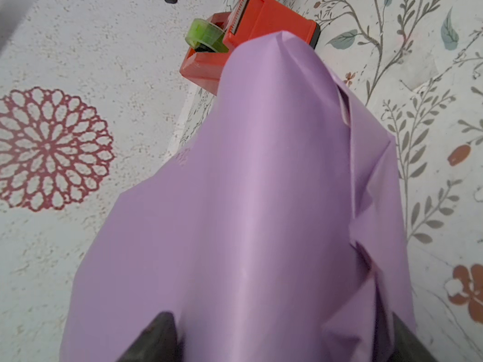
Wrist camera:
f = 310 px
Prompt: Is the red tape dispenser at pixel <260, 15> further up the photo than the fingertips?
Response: Yes.

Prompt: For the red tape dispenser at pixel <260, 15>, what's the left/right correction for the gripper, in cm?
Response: Estimate: 1.7cm left.

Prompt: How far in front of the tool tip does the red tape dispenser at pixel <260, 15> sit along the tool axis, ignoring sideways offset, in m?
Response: 0.183m from the fingertips.

